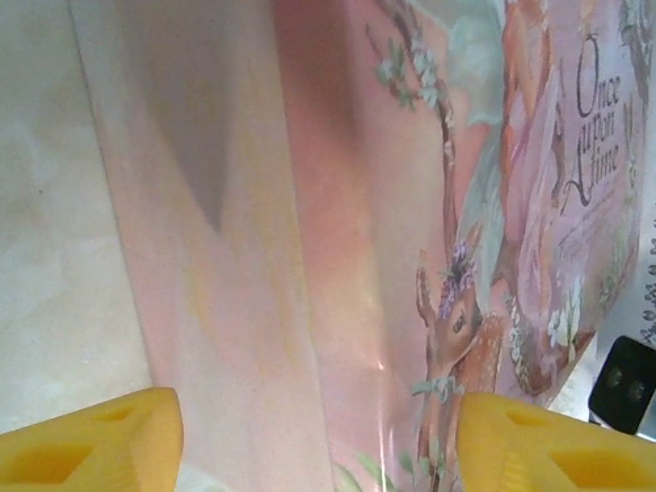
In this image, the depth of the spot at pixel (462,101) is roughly 9.9 centimetres.
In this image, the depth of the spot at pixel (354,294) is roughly 8.6 centimetres.
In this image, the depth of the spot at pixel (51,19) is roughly 11.8 centimetres.
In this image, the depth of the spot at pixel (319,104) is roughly 7.7 centimetres.
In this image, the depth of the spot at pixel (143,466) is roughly 7.6 centimetres.
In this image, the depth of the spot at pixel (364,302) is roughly 8.7 centimetres.
